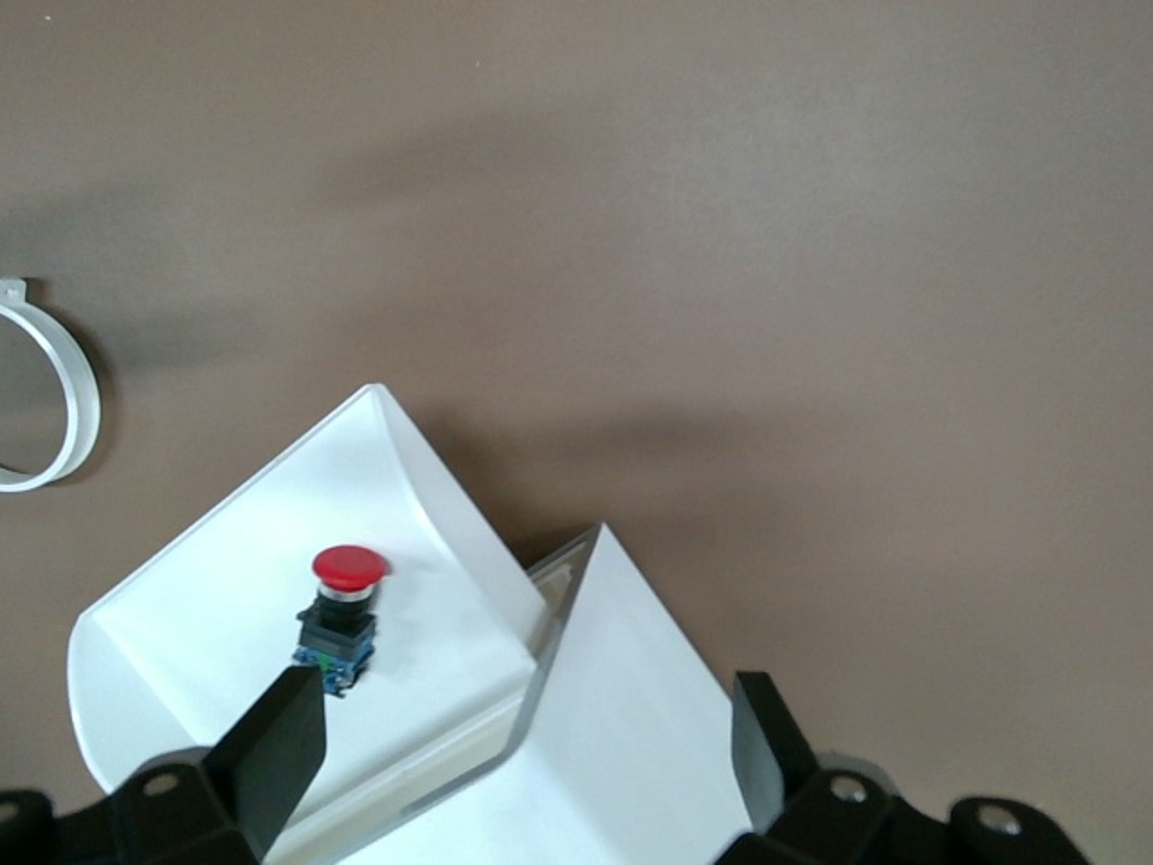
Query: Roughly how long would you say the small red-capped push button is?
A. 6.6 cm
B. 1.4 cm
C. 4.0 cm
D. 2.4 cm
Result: C
